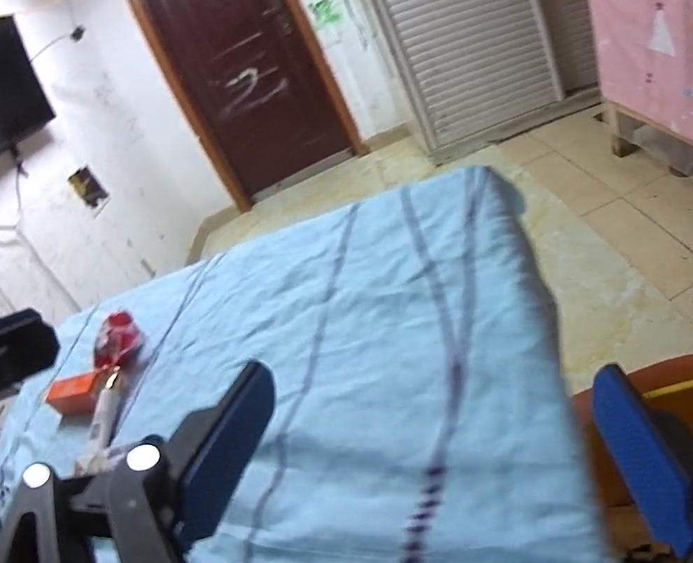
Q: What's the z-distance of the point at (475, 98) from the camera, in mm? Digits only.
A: 1842
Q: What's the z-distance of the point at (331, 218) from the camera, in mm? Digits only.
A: 355
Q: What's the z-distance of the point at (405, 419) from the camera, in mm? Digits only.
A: 182
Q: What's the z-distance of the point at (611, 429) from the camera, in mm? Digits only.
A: 86
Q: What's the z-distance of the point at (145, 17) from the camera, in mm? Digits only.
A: 1954
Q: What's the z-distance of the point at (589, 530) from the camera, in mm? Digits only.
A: 112
